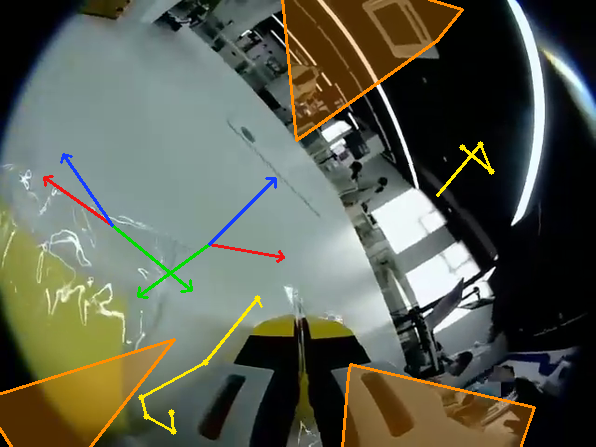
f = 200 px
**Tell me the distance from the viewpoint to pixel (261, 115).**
1.8ft

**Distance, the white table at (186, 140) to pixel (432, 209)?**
18.9ft

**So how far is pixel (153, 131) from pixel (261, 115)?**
1.6ft

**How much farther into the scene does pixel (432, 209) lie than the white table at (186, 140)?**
14.4ft

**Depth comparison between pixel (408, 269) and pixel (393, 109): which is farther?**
pixel (408, 269)

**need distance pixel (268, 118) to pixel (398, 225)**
16.8ft

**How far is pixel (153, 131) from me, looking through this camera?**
0.4ft

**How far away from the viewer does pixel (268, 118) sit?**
2.0ft

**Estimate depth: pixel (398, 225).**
16.1ft

